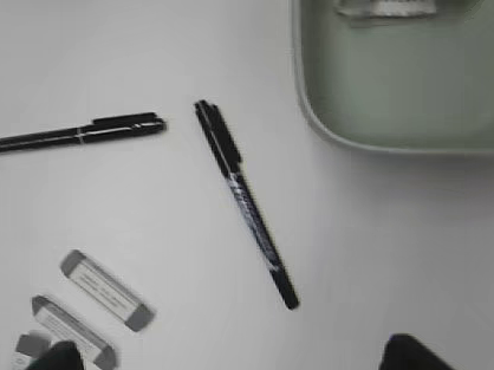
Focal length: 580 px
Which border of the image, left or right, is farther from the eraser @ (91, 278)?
Right.
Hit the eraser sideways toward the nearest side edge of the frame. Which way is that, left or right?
Left.
